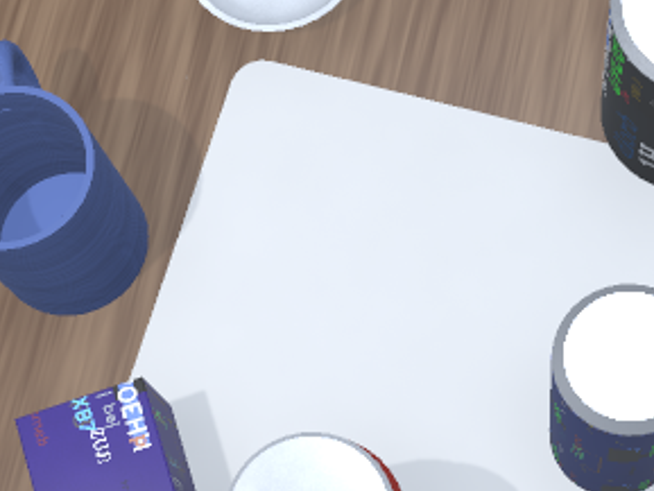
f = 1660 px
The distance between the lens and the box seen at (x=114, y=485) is 64 cm.
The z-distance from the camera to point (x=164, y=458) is 64 cm.
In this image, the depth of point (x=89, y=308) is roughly 72 cm.
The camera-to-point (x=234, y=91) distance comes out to 75 cm.
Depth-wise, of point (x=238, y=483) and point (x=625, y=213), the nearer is point (x=238, y=483).
